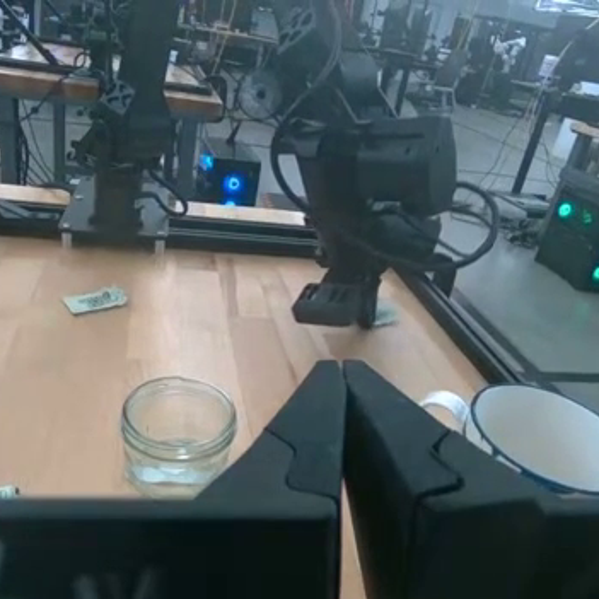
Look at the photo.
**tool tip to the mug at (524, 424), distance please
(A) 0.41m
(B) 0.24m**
(B) 0.24m

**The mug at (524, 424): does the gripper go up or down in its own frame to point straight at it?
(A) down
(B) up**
(A) down

